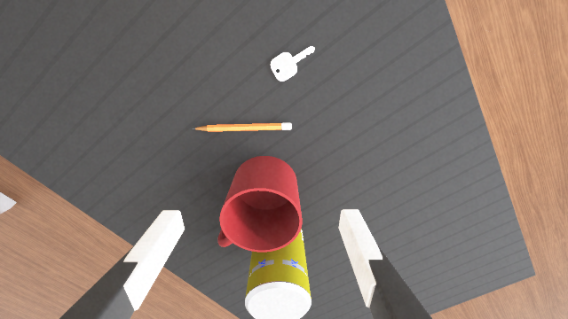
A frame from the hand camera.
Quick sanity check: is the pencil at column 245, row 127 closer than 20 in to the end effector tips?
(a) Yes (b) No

a

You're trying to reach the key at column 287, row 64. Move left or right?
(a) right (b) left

a

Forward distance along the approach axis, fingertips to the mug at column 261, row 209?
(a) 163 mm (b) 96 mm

a

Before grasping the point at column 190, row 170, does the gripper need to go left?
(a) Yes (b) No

a

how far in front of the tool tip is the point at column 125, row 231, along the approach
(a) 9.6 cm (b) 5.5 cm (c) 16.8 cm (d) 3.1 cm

c

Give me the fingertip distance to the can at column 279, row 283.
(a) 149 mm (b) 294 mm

a

